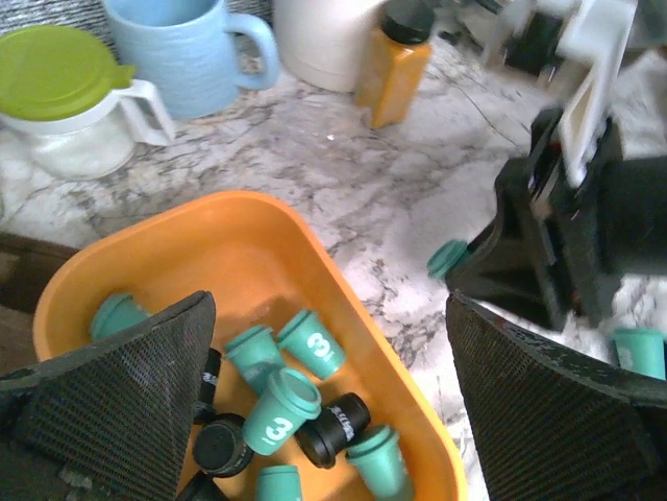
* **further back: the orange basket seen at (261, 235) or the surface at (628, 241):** The orange basket seen at (261, 235).
